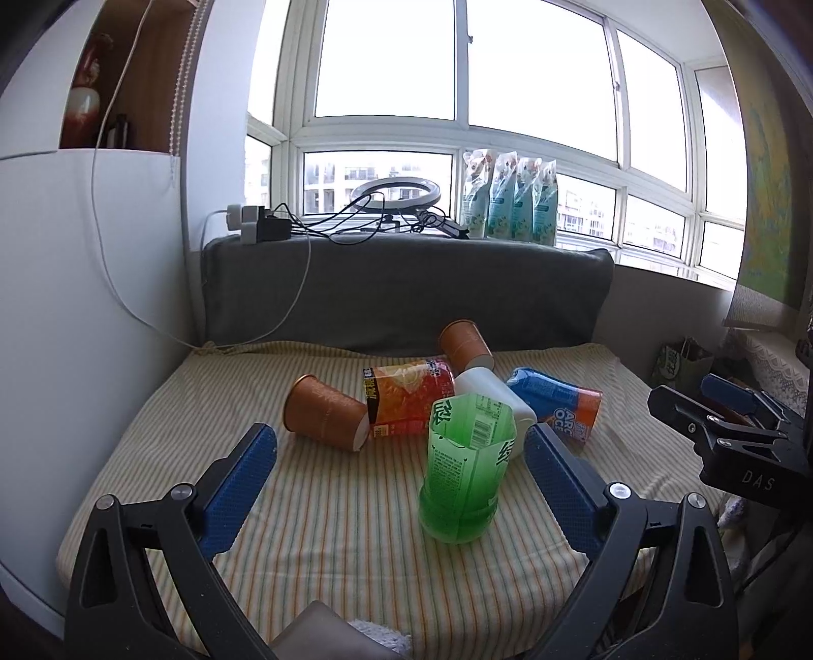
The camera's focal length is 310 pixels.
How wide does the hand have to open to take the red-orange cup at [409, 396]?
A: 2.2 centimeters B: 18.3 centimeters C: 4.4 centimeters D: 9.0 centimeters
D

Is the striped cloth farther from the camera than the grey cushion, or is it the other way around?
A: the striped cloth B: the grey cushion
B

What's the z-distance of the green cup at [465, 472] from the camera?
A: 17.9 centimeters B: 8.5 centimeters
A

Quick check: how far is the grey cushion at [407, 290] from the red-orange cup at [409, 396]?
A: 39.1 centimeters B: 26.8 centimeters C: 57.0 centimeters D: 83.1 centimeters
B

